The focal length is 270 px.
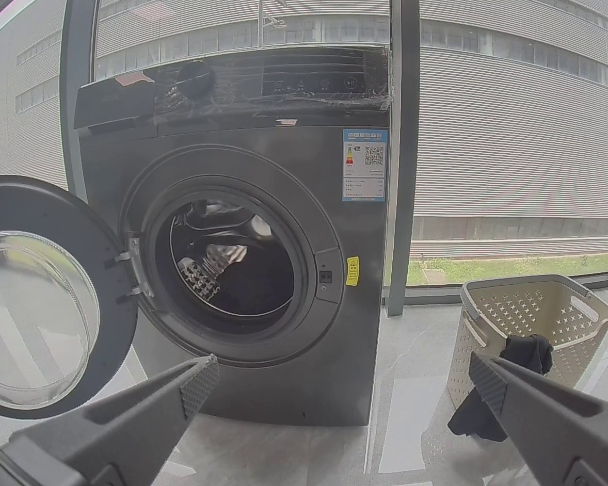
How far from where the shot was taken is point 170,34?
898 mm

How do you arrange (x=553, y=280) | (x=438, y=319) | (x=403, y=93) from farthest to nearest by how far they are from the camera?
(x=438, y=319), (x=403, y=93), (x=553, y=280)

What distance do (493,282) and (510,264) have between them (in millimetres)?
651

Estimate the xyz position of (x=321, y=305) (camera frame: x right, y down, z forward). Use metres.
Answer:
(0.031, 0.115, 0.489)

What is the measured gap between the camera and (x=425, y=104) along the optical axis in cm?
85.2

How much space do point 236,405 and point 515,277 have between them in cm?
82.0

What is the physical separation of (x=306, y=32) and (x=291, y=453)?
1.341 meters

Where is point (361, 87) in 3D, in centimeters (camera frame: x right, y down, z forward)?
(7.7, -21.9, 33.6)

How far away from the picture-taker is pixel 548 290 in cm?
59.3

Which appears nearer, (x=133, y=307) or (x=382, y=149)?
(x=382, y=149)

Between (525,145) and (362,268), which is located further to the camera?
(525,145)

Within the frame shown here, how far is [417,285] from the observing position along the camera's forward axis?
1.144 metres

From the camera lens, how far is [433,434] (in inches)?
22.31

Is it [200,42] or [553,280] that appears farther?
[200,42]

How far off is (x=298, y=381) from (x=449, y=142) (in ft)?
3.142

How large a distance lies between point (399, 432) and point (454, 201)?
85.7 centimetres

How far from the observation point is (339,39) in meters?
0.833

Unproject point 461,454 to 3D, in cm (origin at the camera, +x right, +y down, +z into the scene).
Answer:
(36.8, 53.6, 49.2)

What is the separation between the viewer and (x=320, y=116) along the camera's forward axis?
0.362 m

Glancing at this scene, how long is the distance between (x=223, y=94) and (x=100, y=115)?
25.4 cm

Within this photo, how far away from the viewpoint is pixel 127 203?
466 millimetres

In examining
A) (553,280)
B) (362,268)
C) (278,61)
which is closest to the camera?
(278,61)

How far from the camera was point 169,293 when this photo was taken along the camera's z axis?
0.533 meters
